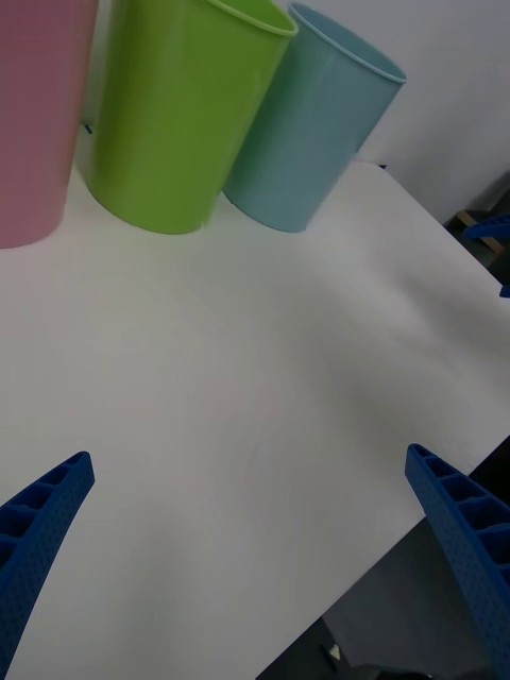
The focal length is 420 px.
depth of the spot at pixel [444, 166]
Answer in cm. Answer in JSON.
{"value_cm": 114.0}
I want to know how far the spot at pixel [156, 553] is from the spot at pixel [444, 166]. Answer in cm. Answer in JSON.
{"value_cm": 122.6}
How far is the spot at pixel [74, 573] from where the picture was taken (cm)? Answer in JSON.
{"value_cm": 23.0}
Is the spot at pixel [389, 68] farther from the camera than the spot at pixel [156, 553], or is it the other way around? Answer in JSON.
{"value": "spot at pixel [389, 68]"}
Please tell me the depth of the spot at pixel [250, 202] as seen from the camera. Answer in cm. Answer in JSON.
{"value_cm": 55.4}
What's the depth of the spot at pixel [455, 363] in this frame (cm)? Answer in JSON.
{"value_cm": 54.6}
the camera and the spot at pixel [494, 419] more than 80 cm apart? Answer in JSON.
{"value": false}
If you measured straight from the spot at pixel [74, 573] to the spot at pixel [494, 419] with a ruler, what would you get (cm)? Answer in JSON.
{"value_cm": 47.9}
